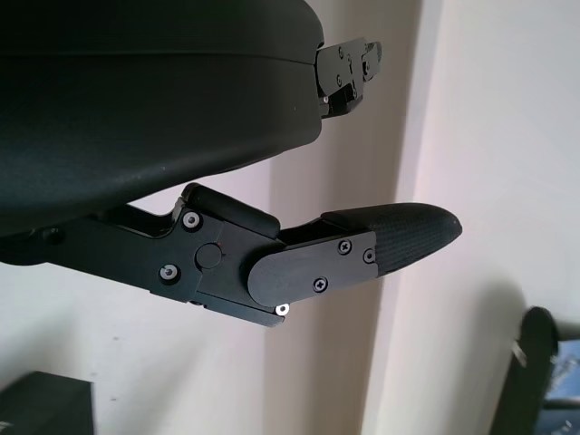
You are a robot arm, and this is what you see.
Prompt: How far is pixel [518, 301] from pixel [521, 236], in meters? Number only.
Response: 0.090

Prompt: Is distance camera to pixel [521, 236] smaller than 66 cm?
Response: yes

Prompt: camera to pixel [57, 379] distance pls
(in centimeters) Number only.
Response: 19.4

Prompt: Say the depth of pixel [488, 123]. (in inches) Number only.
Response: 15.0

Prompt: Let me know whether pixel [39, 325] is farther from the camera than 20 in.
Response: no

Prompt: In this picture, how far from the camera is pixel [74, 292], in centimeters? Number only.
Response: 22.4

